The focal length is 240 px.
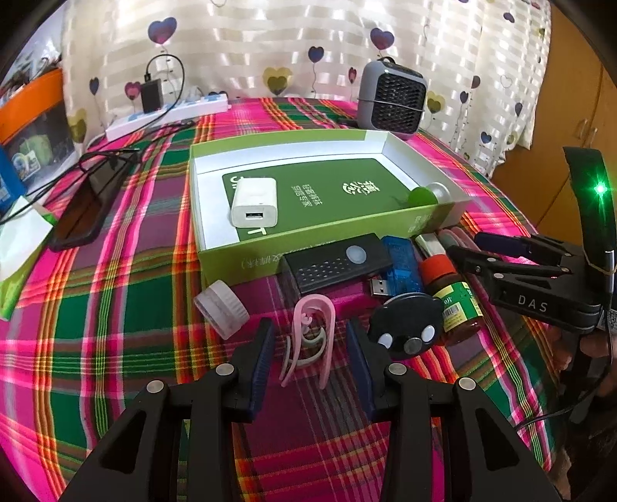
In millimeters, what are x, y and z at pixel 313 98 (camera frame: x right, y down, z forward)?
(14, -396, 478)

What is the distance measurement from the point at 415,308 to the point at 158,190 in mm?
237

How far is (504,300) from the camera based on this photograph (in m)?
0.104

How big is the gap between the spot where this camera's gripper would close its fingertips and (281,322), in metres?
0.015

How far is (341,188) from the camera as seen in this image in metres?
0.216

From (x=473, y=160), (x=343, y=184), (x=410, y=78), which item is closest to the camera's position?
(x=343, y=184)

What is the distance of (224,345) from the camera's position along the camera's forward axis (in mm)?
117

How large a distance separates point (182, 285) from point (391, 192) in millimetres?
207

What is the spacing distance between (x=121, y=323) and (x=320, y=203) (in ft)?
0.582

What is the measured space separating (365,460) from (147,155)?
376 mm

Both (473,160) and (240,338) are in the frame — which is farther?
(473,160)

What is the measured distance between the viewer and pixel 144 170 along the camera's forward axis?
216 millimetres

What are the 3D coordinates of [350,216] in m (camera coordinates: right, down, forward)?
(0.035, -0.038, 0.192)

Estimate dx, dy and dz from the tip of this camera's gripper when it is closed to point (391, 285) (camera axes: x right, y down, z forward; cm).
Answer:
(5.2, -2.0, 1.1)

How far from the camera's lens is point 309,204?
194 mm

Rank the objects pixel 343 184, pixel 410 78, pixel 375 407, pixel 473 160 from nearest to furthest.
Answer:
pixel 375 407 < pixel 343 184 < pixel 410 78 < pixel 473 160

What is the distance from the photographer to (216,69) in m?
0.355

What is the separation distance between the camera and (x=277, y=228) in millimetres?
173

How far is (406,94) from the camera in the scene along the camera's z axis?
0.278m

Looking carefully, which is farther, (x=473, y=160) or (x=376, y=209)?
(x=473, y=160)

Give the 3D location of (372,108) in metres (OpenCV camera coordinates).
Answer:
(0.098, -0.232, 0.296)

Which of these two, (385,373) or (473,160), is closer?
(385,373)

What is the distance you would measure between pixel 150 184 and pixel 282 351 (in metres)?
0.213

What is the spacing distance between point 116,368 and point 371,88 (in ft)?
1.375

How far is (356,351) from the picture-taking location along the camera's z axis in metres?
0.091

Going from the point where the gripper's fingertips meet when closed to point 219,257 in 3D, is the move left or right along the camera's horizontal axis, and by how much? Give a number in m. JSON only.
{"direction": "left", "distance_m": 0.045}

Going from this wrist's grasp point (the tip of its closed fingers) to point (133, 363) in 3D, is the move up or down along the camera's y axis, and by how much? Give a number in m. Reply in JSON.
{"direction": "down", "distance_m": 0.022}
